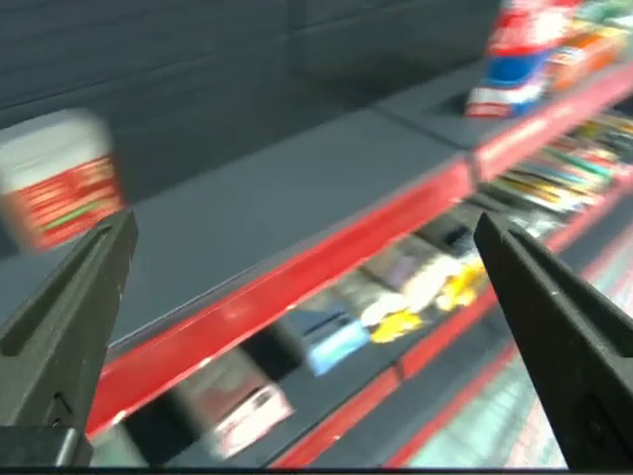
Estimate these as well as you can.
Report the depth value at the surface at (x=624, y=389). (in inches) 3.1 inches
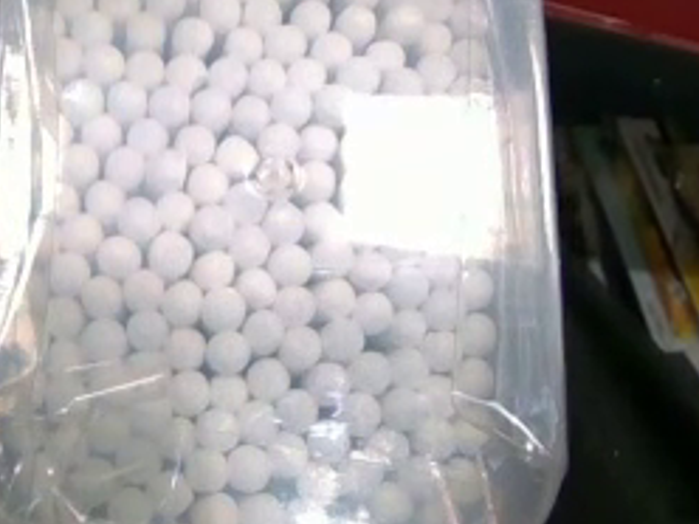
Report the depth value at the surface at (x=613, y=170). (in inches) 35.7 inches
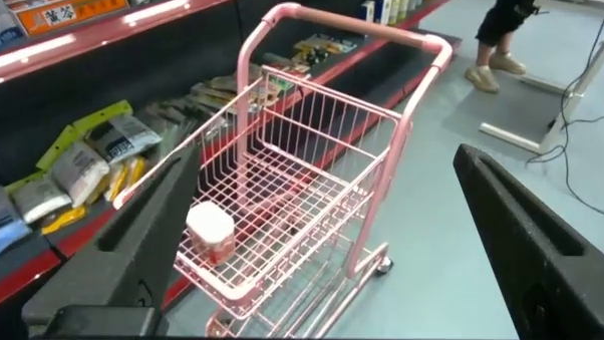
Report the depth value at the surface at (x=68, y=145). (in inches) 36.5 inches
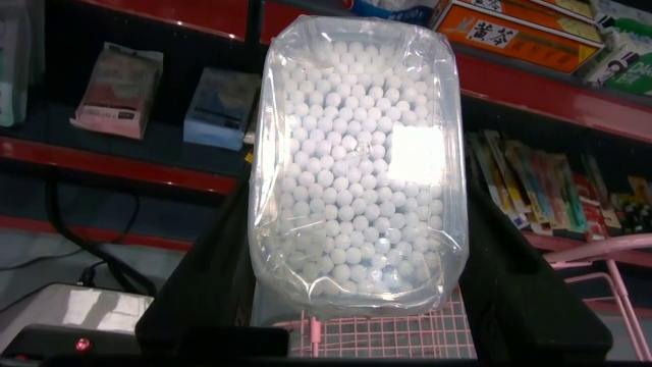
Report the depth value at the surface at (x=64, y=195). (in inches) 36.7 inches
